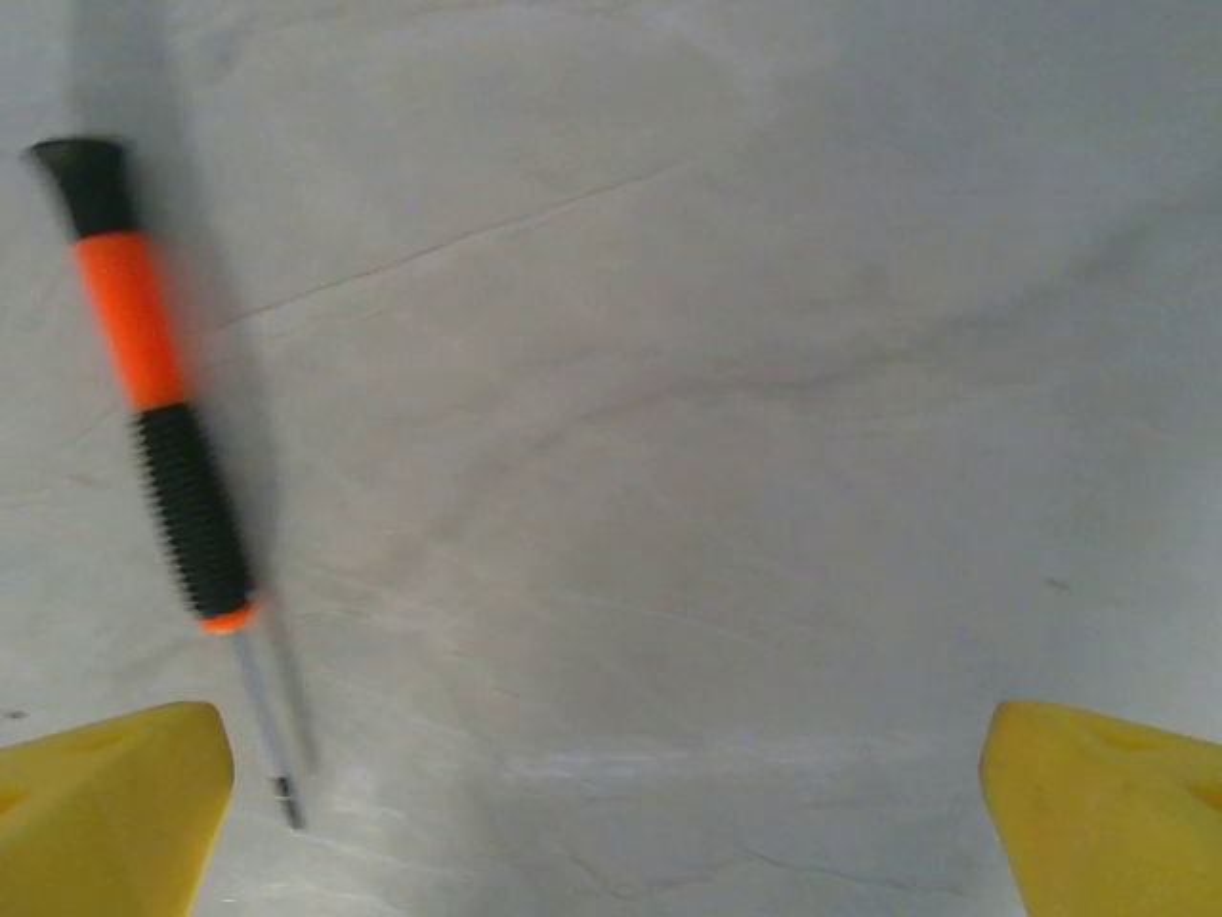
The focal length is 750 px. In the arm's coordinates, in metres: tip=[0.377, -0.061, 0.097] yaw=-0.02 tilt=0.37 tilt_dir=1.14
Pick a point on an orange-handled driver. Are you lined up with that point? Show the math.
Orange-handled driver: pixel (86, 167)
Spot straight below the gripper: (551, 581)
Error right in the picture ≈ -0.086 m
Error up in the picture ≈ 0.085 m
Picture right, in the arm's axes = (cos(yaw), sin(yaw)) = (cos(-0.02), sin(-0.02)) = (1.000, -0.020)
Picture up, in the arm's axes = (-sin(yaw), cos(yaw)) = (0.020, 1.000)
Move = error right · picture right + error up · picture up = -0.086 · (1.000, -0.020) + 0.085 · (0.020, 1.000) = (-0.084, 0.087) m
Goal = tip + move = (0.377, -0.061) + (-0.084, 0.087) = (0.293, 0.026) m
Length of the move = √((-0.084)² + 0.087²) = 0.121 m
Lined up (within 0.02 m)? 0.121 ≥ 0.02, so no
